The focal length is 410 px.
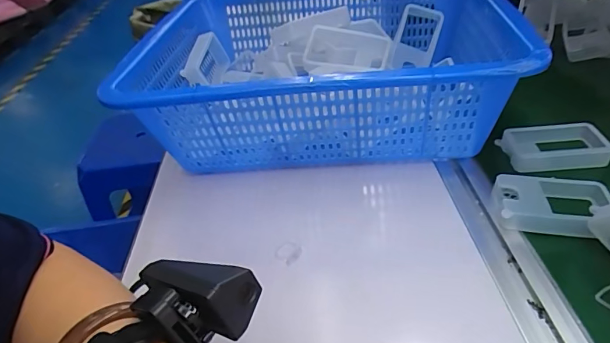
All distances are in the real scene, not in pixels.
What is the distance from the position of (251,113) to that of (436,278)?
10.19 inches

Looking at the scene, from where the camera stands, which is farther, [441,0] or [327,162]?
[441,0]

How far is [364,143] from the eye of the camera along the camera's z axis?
397mm

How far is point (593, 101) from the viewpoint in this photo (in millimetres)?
719

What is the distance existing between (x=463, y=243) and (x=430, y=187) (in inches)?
2.62

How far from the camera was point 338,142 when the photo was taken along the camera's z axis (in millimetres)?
398

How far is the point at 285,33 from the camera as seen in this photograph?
50.8 centimetres

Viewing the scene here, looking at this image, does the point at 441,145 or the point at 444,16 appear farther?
the point at 444,16

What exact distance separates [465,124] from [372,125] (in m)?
0.085

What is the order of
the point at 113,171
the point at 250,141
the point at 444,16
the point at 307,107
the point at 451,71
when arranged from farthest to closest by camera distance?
the point at 113,171, the point at 444,16, the point at 250,141, the point at 307,107, the point at 451,71

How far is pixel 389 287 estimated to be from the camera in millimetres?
454

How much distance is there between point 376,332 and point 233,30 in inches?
17.97

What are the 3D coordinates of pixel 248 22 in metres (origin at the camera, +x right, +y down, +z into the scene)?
(-0.080, -0.213, 0.599)

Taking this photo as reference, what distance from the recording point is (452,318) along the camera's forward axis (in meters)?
0.422

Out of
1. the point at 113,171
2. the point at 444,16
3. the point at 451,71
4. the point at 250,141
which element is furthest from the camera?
the point at 113,171

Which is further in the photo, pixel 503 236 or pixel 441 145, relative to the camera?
pixel 441 145

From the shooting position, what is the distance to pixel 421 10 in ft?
1.824

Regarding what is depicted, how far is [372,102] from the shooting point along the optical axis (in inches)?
14.04

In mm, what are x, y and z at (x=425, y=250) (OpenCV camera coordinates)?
(130, 85, 429)

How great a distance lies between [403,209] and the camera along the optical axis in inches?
16.74

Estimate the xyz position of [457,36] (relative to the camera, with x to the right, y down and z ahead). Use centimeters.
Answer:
(20.3, -17.9, 53.9)

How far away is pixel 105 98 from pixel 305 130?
0.176 metres

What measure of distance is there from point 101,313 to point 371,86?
243 millimetres
